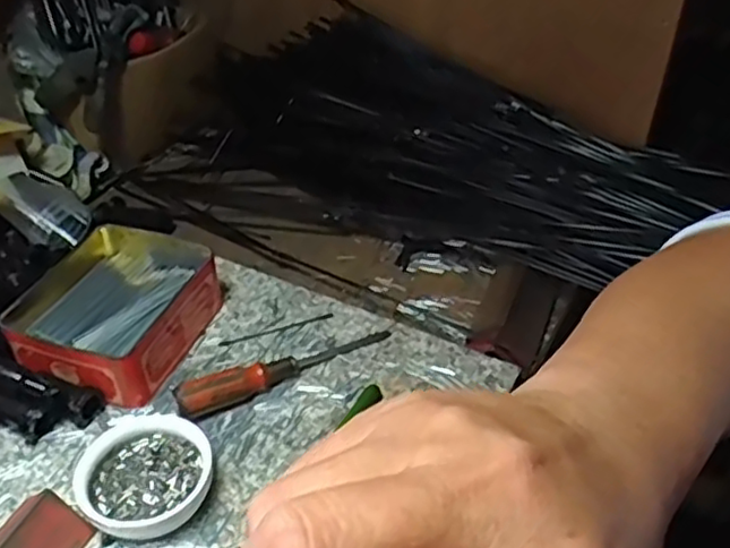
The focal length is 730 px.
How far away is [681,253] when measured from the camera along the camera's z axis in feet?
1.044

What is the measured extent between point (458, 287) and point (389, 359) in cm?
12.6

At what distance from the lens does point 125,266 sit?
57.8 cm

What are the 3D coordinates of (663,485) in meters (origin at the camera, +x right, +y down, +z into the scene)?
(0.080, 0.056, 0.195)

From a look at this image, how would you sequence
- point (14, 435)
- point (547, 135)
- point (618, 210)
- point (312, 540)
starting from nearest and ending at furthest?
1. point (312, 540)
2. point (14, 435)
3. point (618, 210)
4. point (547, 135)

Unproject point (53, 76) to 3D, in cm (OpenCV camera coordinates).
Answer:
(-28.7, -18.2, 68.3)

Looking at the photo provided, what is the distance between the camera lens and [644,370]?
0.226 m

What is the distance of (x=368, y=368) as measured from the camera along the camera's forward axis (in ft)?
1.657

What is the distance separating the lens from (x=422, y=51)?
730mm

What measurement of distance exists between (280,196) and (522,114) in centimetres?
23.9

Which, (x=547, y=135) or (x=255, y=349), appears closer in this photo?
(x=255, y=349)

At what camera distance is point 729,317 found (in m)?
0.272

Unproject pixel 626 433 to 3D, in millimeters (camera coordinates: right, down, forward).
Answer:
(72, 44, 200)

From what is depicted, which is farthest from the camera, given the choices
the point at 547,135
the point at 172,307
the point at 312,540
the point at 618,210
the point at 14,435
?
the point at 547,135

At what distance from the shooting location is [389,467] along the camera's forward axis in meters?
0.150

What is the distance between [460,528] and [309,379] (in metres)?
0.366

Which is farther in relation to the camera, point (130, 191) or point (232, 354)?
point (130, 191)

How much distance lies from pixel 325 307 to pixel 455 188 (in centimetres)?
17.8

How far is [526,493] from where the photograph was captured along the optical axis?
0.142 m

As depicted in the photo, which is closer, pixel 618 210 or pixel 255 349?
pixel 255 349

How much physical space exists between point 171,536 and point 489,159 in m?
0.413

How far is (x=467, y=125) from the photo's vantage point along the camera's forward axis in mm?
673

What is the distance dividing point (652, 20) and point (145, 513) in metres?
0.563
